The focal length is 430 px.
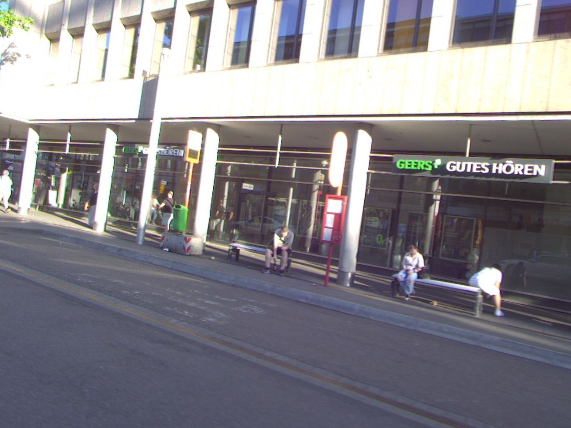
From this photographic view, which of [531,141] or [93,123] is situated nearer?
[531,141]

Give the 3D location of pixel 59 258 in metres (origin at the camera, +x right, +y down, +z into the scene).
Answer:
(-5.01, 0.96, 10.00)

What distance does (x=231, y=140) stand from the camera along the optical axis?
15762mm

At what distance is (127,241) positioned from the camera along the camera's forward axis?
46.5 ft

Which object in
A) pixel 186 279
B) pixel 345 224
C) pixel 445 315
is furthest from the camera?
pixel 345 224

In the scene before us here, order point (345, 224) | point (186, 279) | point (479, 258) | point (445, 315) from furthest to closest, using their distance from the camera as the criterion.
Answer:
1. point (479, 258)
2. point (345, 224)
3. point (186, 279)
4. point (445, 315)

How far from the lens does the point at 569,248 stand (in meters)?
10.2

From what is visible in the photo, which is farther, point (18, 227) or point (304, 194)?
point (304, 194)

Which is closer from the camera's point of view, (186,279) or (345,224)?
(186,279)

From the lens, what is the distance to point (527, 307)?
10.5 metres

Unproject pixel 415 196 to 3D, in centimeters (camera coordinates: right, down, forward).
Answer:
(446, -58, 1432)

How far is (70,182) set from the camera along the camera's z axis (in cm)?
2548

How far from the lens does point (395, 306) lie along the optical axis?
8.12 m

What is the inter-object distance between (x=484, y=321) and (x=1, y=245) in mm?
11212

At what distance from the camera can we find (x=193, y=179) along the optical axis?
1938 cm

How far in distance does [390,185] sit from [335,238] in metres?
6.67

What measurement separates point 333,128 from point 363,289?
412 cm

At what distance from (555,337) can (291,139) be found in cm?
914

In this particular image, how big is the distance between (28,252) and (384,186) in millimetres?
11126

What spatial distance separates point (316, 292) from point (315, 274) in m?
3.42

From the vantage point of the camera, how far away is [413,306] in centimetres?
857

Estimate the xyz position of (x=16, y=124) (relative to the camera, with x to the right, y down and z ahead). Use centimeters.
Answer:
(-1180, -378, 1998)

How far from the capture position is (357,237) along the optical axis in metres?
10.2
